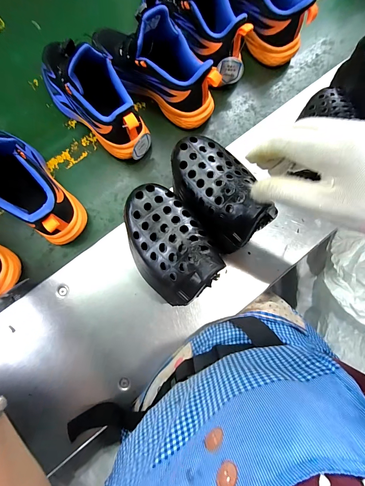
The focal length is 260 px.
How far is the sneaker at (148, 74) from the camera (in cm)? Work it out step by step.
Edge pixels: (109, 28), (196, 129)
Real span across the view ~ 23.2 cm
Span in the image = sqrt((196 - 109)**2 + (129 - 28)**2) = 133 px
Distance = focal length * real span / span in the image = 260 * 23.2 / 133 = 45.4 cm
